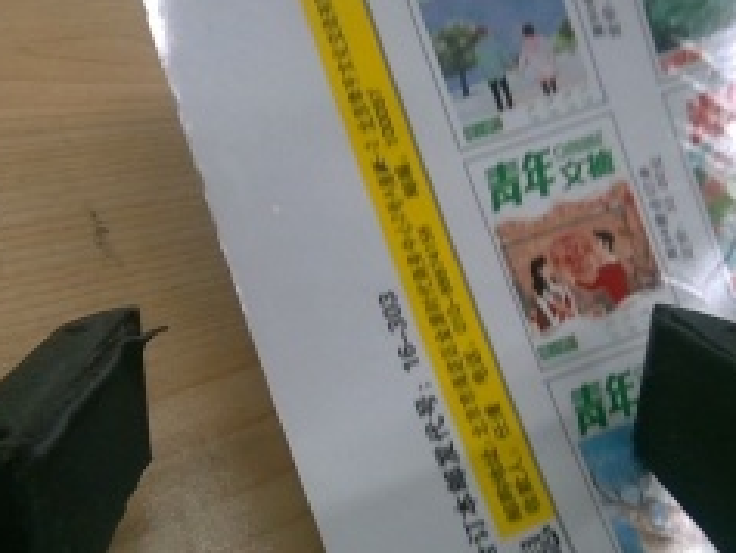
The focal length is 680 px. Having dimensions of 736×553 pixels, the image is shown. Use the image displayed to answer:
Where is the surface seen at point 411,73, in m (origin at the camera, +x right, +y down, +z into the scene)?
(0.007, -0.032, 0.110)

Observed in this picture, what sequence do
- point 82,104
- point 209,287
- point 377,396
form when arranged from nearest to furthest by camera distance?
1. point 377,396
2. point 209,287
3. point 82,104

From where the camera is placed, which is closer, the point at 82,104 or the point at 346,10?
the point at 346,10

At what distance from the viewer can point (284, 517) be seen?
0.117 meters

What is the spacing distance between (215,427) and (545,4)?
92 mm

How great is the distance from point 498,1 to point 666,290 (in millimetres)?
54

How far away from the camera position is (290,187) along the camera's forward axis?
10.6 centimetres

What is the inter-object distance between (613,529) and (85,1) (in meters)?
0.184

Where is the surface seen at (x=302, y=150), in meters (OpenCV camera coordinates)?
(-0.010, -0.020, 0.107)

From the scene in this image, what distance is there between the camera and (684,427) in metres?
0.086

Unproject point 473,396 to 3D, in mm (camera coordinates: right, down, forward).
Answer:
(16, 19, 107)

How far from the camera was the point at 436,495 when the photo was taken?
10.3cm

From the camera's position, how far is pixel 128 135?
161mm

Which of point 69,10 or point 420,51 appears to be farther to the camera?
point 69,10

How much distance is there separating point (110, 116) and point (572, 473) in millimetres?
131

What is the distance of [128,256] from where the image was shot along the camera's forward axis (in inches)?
5.52

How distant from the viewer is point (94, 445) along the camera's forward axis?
74 millimetres

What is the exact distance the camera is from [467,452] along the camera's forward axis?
10.5cm

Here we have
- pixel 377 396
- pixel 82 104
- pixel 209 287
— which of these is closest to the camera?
pixel 377 396

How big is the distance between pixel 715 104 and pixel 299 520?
0.327 ft

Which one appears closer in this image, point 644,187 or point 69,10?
point 644,187

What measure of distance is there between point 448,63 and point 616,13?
0.096ft

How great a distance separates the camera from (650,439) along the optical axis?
92 mm
